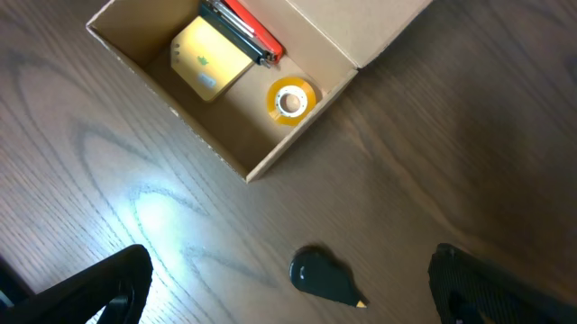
<question>Distance from the jaw tips to the container seen at x=351, y=26 along the approach axis?</question>
<answer>0.198 meters.</answer>
<question>Am I to the right of the container seen at x=351, y=26, meaning I should slide left?</question>
<answer>No.</answer>
<question>The container seen at x=351, y=26 - up or down from the gripper axis in the wrist image?</question>
<answer>Up.</answer>
